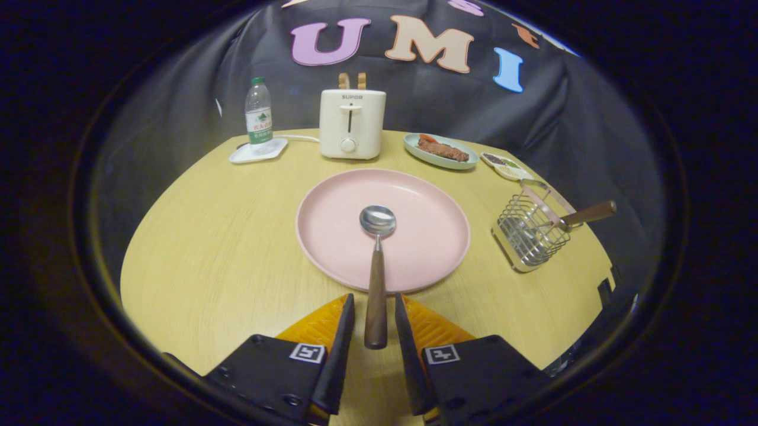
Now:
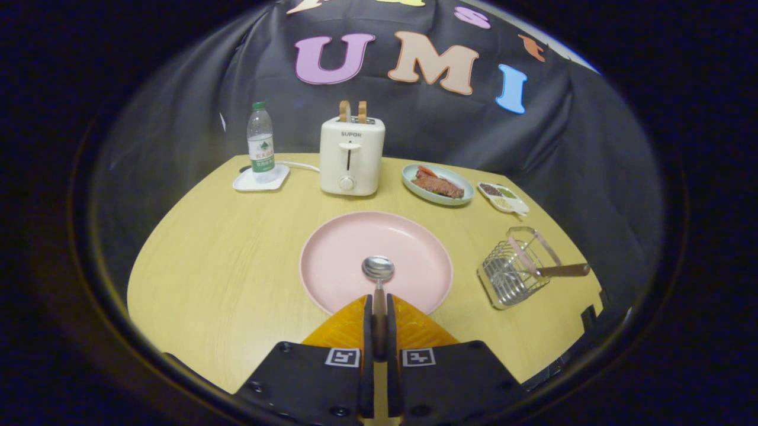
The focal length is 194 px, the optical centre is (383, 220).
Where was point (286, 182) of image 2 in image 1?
[284, 152]
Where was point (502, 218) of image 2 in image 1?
[508, 185]
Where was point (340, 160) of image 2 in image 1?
[341, 122]
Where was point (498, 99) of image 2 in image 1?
[496, 78]
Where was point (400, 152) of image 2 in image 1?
[400, 126]
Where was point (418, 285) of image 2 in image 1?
[431, 242]
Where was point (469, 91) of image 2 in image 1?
[466, 70]
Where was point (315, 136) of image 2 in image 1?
[314, 108]
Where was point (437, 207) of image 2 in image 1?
[442, 171]
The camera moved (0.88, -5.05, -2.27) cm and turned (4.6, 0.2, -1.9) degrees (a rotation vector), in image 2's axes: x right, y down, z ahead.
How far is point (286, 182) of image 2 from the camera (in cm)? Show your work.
Match in image 1: (284, 152)
Lens distortion: too large to triangulate
Estimated depth: about 41.5 cm
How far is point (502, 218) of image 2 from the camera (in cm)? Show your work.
Match in image 1: (508, 185)
Lens distortion: too large to triangulate
Estimated depth: about 44.6 cm
